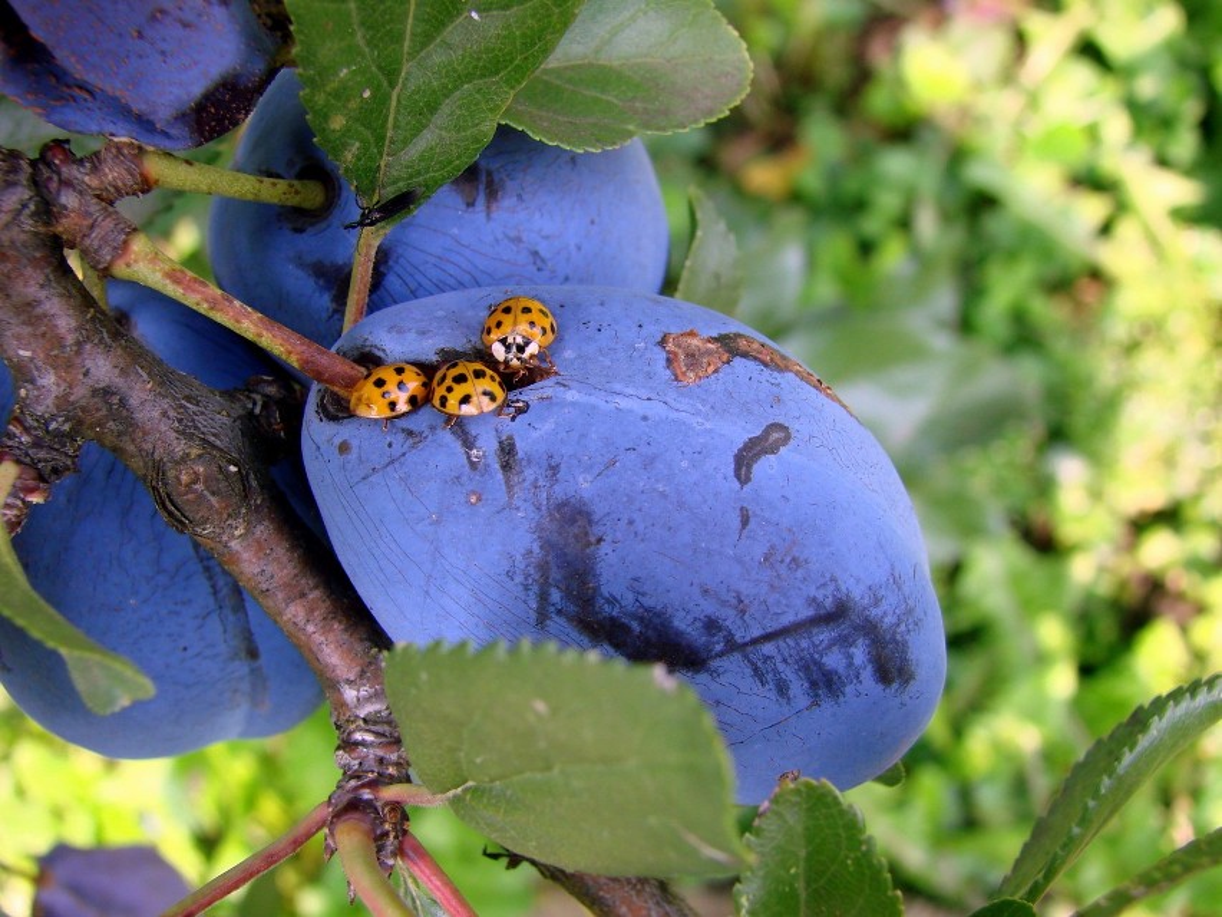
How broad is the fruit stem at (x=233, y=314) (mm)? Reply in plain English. My estimate is 2 millimeters.
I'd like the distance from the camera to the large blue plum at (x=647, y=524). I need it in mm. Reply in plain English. That's 132 millimeters.
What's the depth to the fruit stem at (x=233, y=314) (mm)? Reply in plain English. It's 138 millimeters away.
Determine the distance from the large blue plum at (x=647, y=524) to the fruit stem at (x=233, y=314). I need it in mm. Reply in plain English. Close to 38 millimeters.
